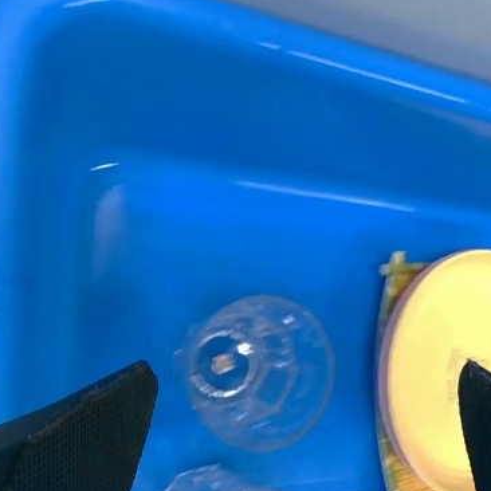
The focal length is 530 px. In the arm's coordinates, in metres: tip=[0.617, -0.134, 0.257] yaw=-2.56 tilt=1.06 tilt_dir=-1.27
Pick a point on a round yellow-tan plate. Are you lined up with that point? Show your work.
Round yellow-tan plate: at (478, 305)
Going straight down, the gripper lands at: (165, 366)
Gap right in the image: about 0.247 m
Gap up in the image: about 0.054 m
Image right, in the arm's axes = (cos(yaw), sin(yaw)) = (cos(-2.56), sin(-2.56)) = (-0.836, -0.549)
Image up, in the arm's axes = (-sin(yaw), cos(yaw)) = (0.549, -0.836)
Move = gap right * image right + gap up * image up = 0.247 * (-0.836, -0.549) + 0.054 * (0.549, -0.836) = (-0.177, -0.181) m
New position = tip + move = (0.617, -0.134) + (-0.177, -0.181) = (0.440, -0.315) m
Distance to move = sqrt((-0.177)^2 + (-0.181)^2) = 0.253 m
Lined up (within 0.02 m)? 0.253 >= 0.02, so no
